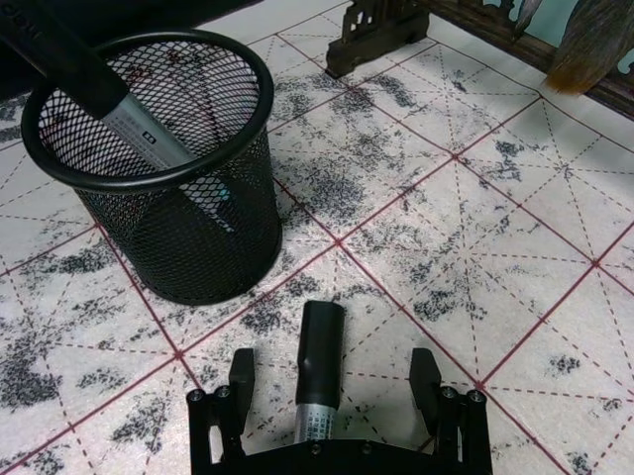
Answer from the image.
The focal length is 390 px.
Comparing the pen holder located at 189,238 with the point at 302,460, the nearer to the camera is the point at 302,460.
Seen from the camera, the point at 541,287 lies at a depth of twenty centimetres.
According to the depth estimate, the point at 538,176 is twenty-four centimetres from the camera.
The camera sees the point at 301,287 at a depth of twenty centimetres.
